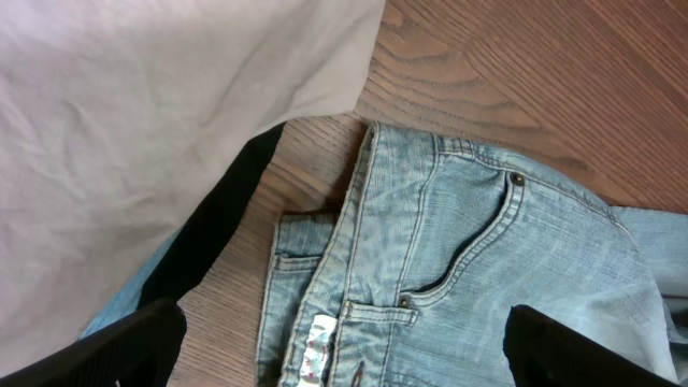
Is it the spot at pixel (343, 216) or the spot at pixel (161, 84) that's farther from the camera?
1: the spot at pixel (161, 84)
2: the spot at pixel (343, 216)
2
Checking: how far is the spot at pixel (116, 119) from my camera right now?
1: 9.8 centimetres
2: 17.0 centimetres
3: 29.8 centimetres
4: 52.1 centimetres
2
how far apart the beige cloth at (140, 108) and the spot at pixel (168, 90)
1.6 centimetres.
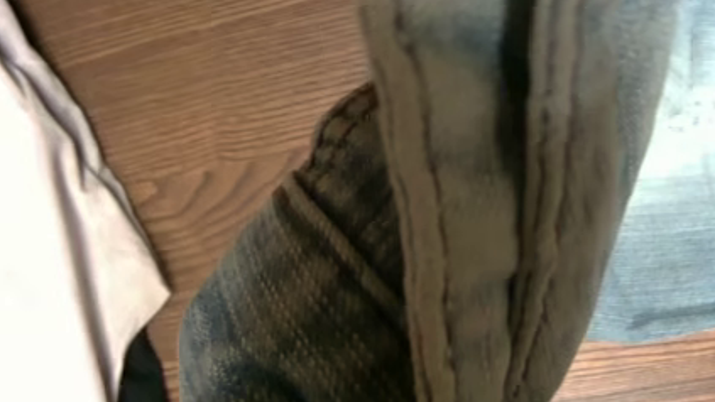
Checking: how far is the bunched waistband at (506, 188) from my camera right now?
1: 13.2 centimetres
2: 28.3 centimetres
3: 9.0 centimetres
4: 19.3 centimetres
3
how far apart the spot at pixel (151, 353) and the bunched waistband at (506, 188)
1: 68.1 centimetres
2: 36.2 centimetres
2
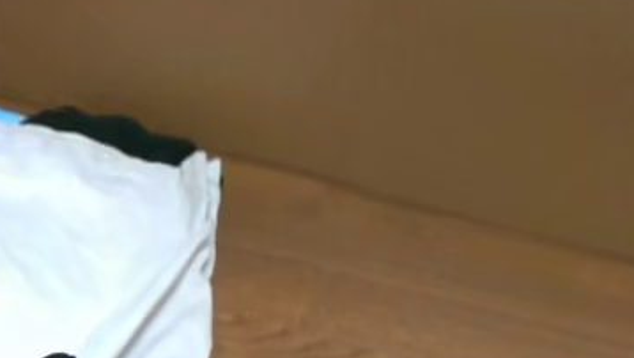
Checking: how far is the spot at pixel (422, 357) from my camera right now?
1: 42.4 centimetres
2: 69.0 centimetres
1
how far apart the spot at pixel (147, 82) and the spot at pixel (16, 23)
1: 14.7 centimetres
2: 3.2 centimetres
3: 5.4 centimetres
4: 8.9 centimetres
1
